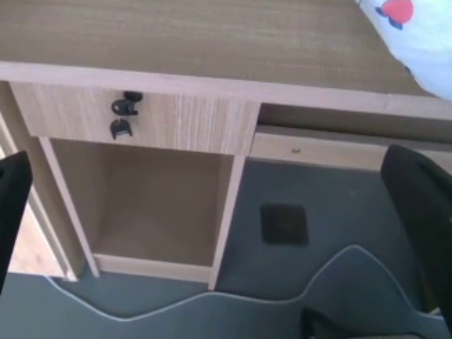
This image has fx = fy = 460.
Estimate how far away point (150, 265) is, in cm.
96.9
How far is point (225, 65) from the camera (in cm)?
47.3
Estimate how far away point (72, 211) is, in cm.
79.4
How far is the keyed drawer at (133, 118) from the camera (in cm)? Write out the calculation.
Real size ≈ 28.4 cm
Opposite edges: (20, 108), (254, 129)
Apparent size = sqrt((254 - 20)^2 + (129 - 108)^2) = 235 px
Distance from the camera = focal length * real size / apparent size = 460 * 28.4 / 235 = 55.6 cm
